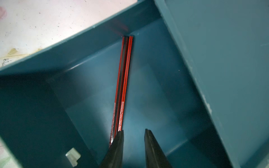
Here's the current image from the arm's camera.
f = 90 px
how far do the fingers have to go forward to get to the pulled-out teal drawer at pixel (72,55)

Around 39 millimeters to go.

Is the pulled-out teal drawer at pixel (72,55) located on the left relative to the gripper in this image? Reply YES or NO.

YES

